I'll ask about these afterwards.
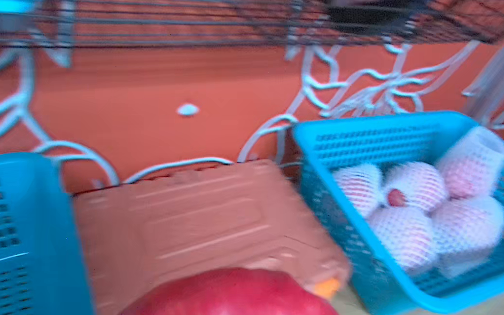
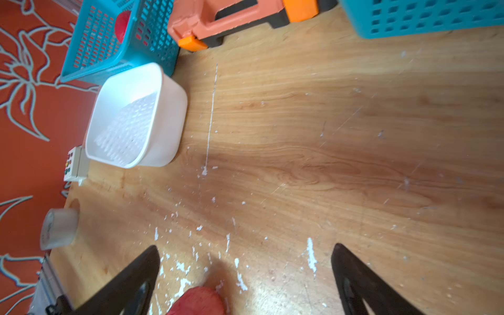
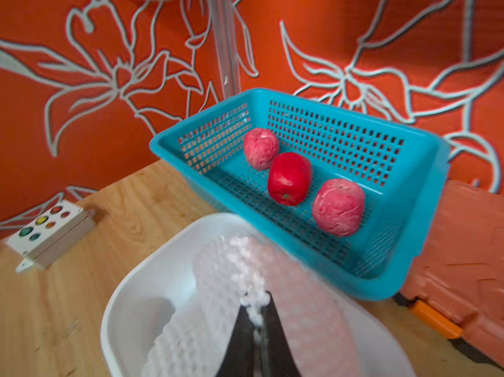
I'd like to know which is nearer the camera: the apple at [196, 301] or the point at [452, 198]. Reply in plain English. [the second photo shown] Comparing how far the apple at [196, 301] and the point at [452, 198] are from the camera, the nearer is the point at [452, 198].
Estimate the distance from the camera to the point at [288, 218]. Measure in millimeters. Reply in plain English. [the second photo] Looking through the camera, the point at [288, 218] is about 195 millimeters away.
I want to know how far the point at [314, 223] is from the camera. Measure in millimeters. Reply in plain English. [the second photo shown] Judging by eye, the point at [314, 223] is 181 millimeters from the camera.
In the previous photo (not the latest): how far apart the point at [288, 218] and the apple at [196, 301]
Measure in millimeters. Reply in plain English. The distance of the point at [288, 218] from the apple at [196, 301] is about 137 millimeters.
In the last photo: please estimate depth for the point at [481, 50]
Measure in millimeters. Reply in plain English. Along the camera's viewing axis, the point at [481, 50] is 232 millimeters out.
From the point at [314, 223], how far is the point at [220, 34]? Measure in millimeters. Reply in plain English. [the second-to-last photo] The point at [314, 223] and the point at [220, 34] are 281 millimeters apart.
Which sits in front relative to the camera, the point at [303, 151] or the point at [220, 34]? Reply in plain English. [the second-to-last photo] Between the point at [303, 151] and the point at [220, 34], the one more in the foreground is the point at [303, 151].
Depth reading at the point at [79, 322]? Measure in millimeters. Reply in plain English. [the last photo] The picture puts the point at [79, 322] at a depth of 257 millimeters.
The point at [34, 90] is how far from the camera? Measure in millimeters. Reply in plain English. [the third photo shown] The camera's distance to the point at [34, 90] comes out to 342 millimeters.
